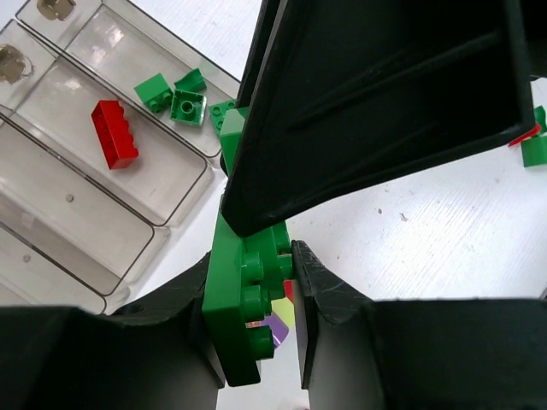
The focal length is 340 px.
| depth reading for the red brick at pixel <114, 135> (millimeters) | 331 |
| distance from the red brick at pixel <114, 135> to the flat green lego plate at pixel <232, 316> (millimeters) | 307 |
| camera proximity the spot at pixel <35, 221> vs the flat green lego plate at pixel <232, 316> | flat green lego plate at pixel <232, 316> |
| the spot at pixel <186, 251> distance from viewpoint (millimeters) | 365 |
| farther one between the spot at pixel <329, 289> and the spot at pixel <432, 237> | spot at pixel <432, 237> |
